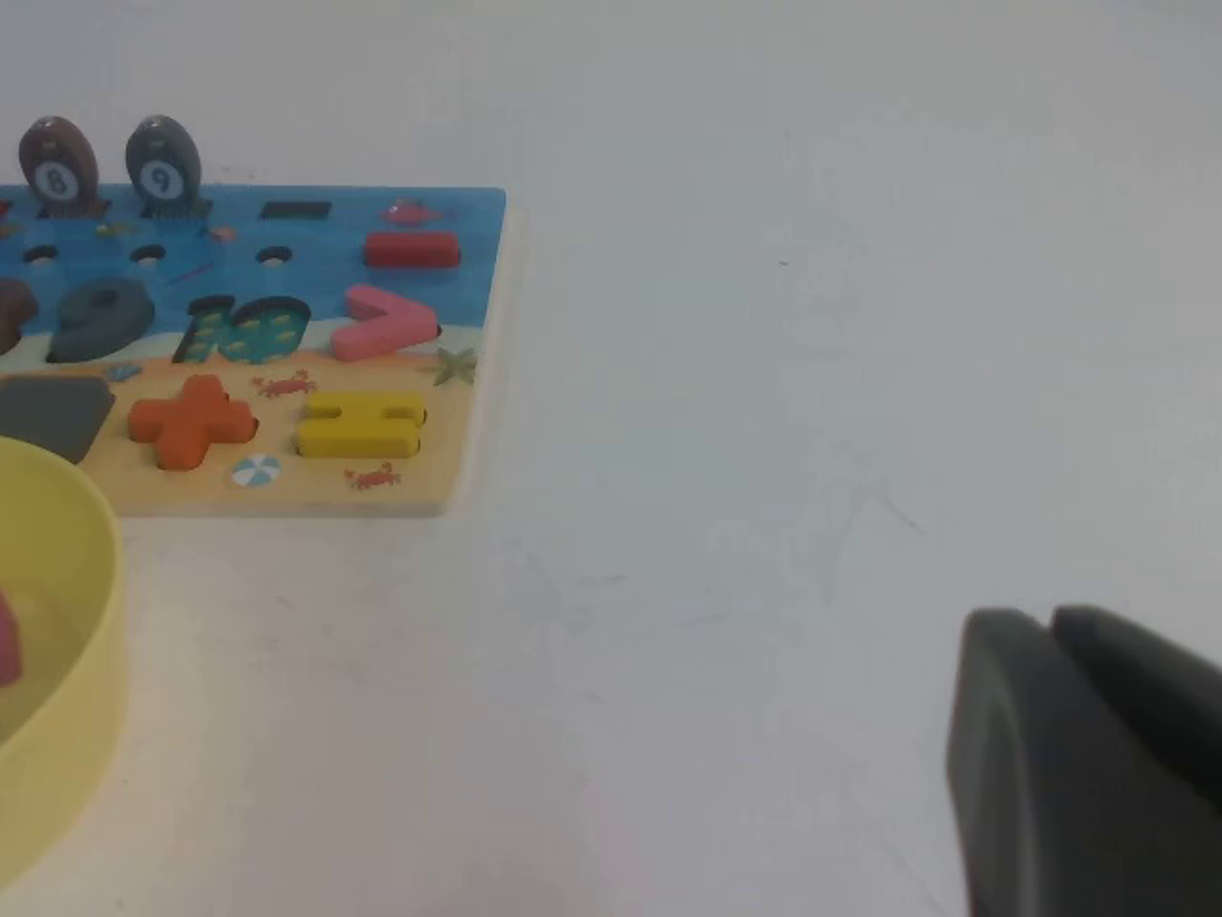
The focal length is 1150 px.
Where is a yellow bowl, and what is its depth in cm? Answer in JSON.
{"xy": [60, 633], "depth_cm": 27.9}
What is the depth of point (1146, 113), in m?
0.491
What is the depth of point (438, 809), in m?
0.249
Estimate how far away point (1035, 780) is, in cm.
8.4
